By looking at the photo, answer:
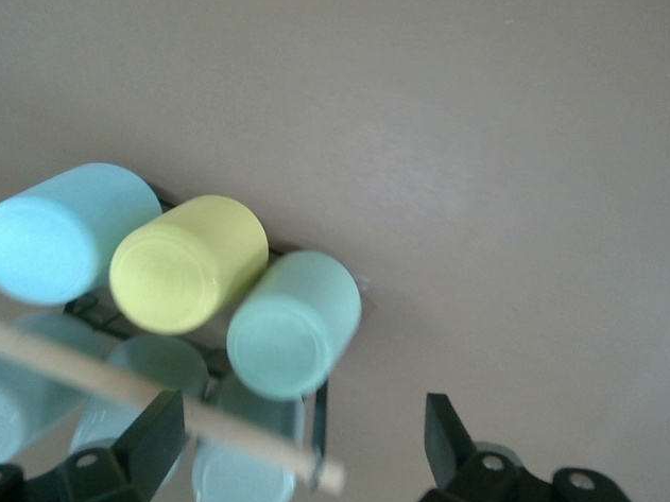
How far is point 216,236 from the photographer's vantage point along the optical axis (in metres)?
0.230

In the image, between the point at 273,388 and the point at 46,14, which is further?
the point at 46,14

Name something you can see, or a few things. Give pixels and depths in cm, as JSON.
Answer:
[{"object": "light blue cup", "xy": [58, 230], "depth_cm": 19.9}, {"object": "yellow cup", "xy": [184, 262], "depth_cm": 20.5}, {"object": "mint-green cup", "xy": [297, 321], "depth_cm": 21.7}]

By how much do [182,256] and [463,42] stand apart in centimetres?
29.1

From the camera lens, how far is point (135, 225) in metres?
0.243

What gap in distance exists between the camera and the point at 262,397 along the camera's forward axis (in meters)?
0.268

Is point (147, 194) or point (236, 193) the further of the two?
point (236, 193)

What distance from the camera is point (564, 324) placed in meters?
0.380

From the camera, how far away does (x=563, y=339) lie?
0.382 m

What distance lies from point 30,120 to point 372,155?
29.4cm

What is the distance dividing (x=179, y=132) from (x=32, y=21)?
14.6cm

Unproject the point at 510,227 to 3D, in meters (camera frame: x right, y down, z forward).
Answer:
(0.157, -0.021, 0.366)

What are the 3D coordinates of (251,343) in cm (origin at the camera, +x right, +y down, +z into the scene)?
(-4.5, 5.0, 22.0)

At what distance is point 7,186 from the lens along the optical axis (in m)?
0.356

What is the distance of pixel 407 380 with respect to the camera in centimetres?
38.6

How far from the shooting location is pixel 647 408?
1.287ft

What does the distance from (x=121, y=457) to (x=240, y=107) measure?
29.8 centimetres

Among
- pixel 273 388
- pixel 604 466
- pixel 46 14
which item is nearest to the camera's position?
pixel 273 388
